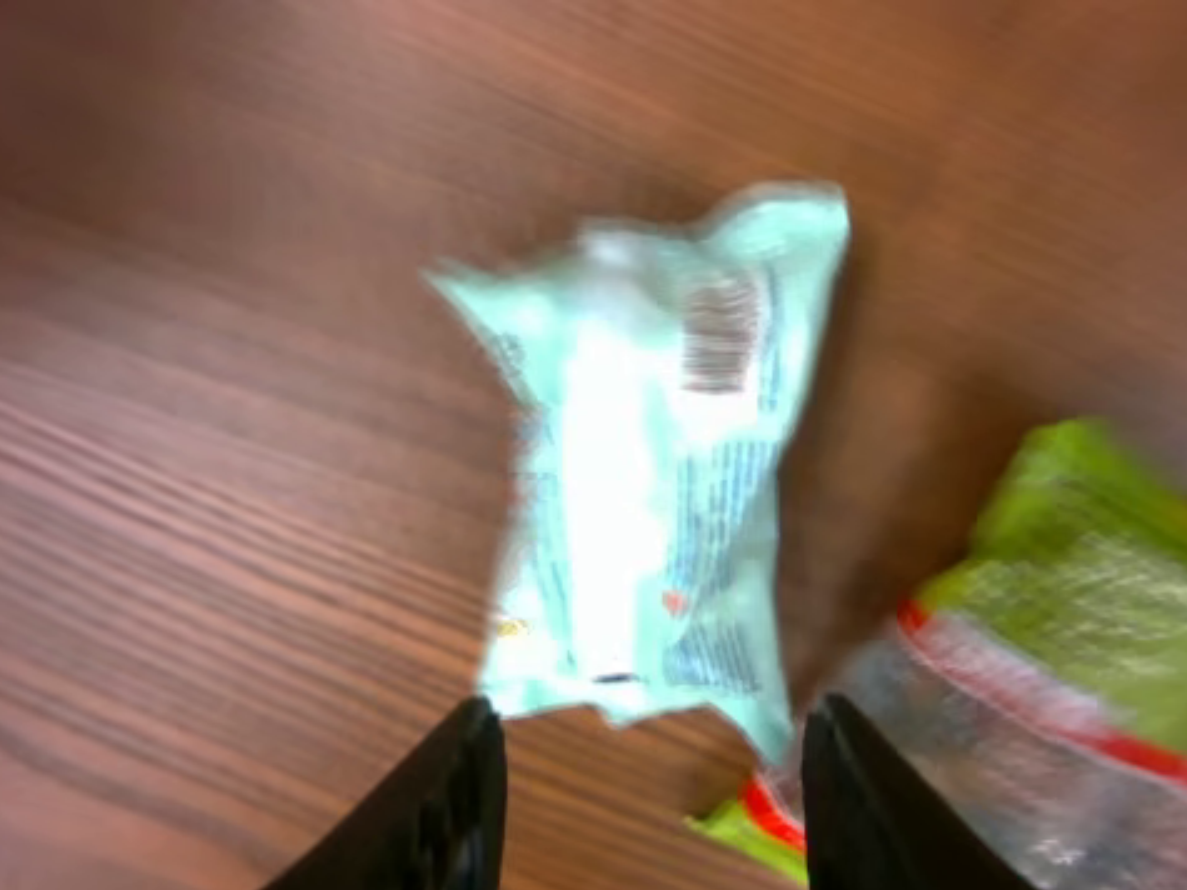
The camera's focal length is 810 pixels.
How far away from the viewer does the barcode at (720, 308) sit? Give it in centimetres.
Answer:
15.6 centimetres
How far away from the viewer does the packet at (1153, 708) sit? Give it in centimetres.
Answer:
19.7 centimetres
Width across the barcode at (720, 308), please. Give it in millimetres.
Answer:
14 millimetres
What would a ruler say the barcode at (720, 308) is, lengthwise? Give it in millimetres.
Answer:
22 millimetres
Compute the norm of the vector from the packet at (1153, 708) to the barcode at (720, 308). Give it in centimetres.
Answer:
14.7 centimetres
